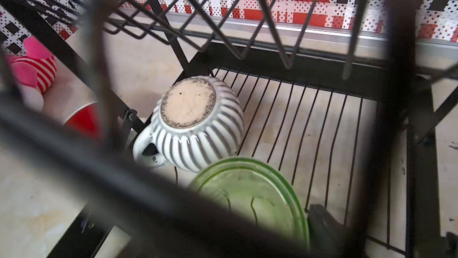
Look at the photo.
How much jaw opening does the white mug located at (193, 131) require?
9.9 cm

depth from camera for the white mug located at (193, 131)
20.6 cm

